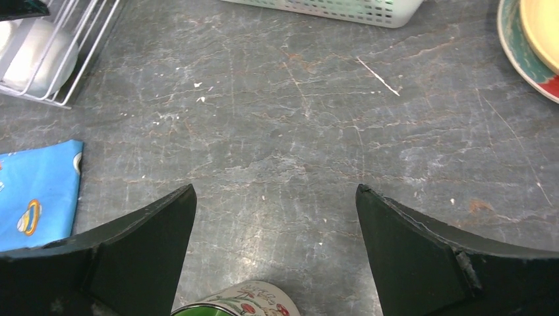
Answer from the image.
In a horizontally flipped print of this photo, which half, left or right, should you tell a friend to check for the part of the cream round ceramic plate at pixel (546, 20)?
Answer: left
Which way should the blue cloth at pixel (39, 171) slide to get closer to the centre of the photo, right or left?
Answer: right
